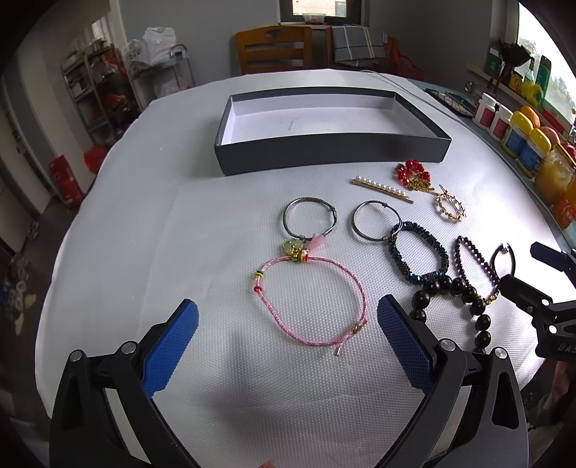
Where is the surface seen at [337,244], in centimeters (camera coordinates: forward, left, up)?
(18.3, -4.2, -0.5)

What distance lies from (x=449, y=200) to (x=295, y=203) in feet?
0.598

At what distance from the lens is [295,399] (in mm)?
117

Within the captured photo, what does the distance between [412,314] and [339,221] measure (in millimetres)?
102

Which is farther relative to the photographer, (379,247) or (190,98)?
(190,98)

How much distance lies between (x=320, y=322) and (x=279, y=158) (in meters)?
0.170

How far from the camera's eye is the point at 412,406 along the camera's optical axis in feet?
0.336

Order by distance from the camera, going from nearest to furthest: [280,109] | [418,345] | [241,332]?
[418,345] < [241,332] < [280,109]

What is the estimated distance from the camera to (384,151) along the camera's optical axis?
0.232m

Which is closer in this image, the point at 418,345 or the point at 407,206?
the point at 418,345

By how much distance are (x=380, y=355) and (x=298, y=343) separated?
59 millimetres

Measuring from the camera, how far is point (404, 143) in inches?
8.69

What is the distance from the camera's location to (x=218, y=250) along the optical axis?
0.185 metres

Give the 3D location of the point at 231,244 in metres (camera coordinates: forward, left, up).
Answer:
(0.188, 0.049, -0.006)

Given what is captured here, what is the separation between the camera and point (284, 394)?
0.119 metres

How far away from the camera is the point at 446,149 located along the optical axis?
0.742 feet

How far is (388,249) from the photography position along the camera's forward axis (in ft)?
0.579

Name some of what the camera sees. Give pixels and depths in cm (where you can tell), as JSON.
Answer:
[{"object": "box", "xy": [331, 153], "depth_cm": 23.0}, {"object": "pink cord bracelet", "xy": [313, 298]}]
